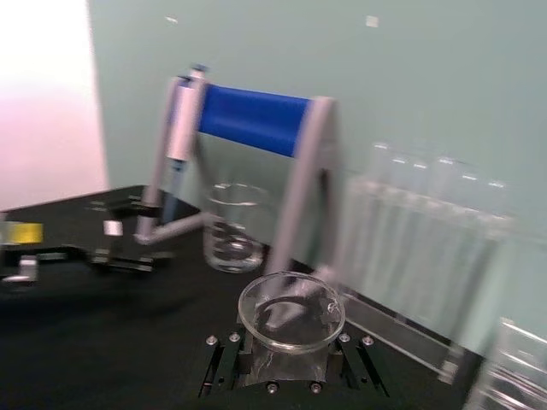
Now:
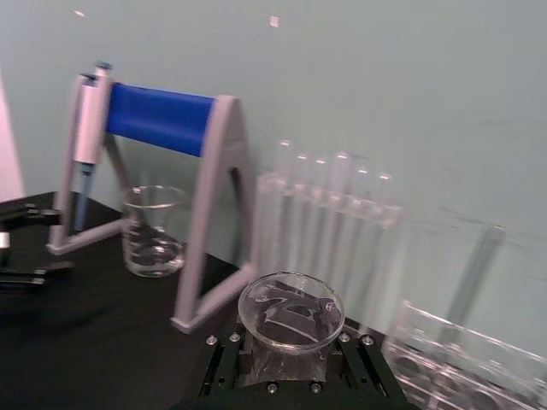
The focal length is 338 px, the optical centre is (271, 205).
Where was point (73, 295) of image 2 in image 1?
[162, 284]
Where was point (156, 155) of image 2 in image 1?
[237, 154]
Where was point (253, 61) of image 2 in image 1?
[346, 61]
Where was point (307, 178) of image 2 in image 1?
[403, 182]
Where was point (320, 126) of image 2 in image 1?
[417, 129]
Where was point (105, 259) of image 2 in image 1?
[187, 251]
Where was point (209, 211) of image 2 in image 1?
[299, 211]
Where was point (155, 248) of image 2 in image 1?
[233, 244]
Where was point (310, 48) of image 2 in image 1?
[411, 46]
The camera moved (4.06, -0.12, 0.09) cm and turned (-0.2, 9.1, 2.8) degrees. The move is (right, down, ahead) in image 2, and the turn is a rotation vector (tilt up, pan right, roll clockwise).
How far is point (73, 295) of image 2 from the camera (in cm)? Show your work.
In image 1: (162, 284)
Lens distortion: small
With the camera's turn undone = (162, 284) rotated by (0.2, -9.1, -2.8) degrees = (104, 295)
Shift in x = 104 - 73 = 31 px
Pixels from centre = 104 - 271 = -167 px
Depth = (focal length * move right - pixels from centre * move ahead) / shift = (338 * 4.06 - (-167) * 0.09) / 31 = (1372.28 - (-15.03)) / 31 = 1387.31 / 31 = 44.8 cm
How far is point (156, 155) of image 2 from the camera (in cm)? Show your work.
In image 1: (237, 154)
Lens distortion: small
With the camera's turn undone = (237, 154) rotated by (0.2, -9.1, -2.8) degrees = (179, 154)
Shift in x = 179 - 156 = 23 px
Pixels from centre = 179 - 271 = -92 px
Depth = (focal length * move right - pixels from centre * move ahead) / shift = (338 * 4.06 - (-92) * 0.09) / 23 = (1372.28 - (-8.28)) / 23 = 1380.56 / 23 = 60.0 cm
